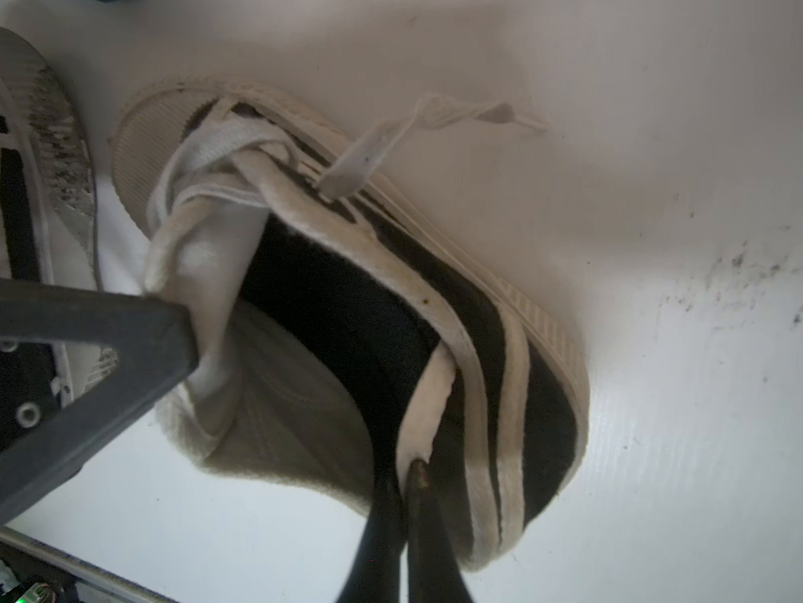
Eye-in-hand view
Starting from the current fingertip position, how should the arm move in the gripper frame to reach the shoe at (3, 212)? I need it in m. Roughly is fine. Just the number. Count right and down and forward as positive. -0.22, -0.04, +0.12
